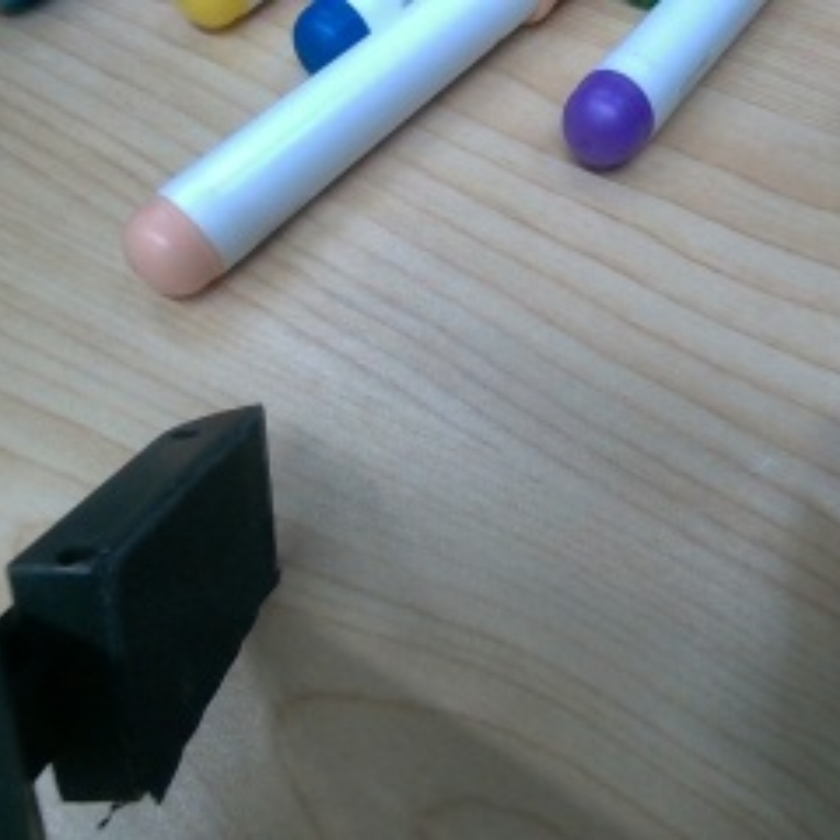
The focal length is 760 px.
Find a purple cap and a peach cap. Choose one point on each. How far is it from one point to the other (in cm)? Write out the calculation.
Purple cap: at (610, 117), depth: about 12.5 cm
Peach cap: at (176, 246), depth: about 11.4 cm
Gap in the image plane: about 7.1 cm
Depth gap = 12.5 - 11.4 = 1.1 cm
Distance = sqrt(gap in the image plane^2 + depth gap^2) = sqrt(7.1^2 + 1.1^2) = 7.2 cm
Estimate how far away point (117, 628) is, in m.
0.06
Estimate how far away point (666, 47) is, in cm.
13.0
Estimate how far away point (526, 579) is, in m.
0.10
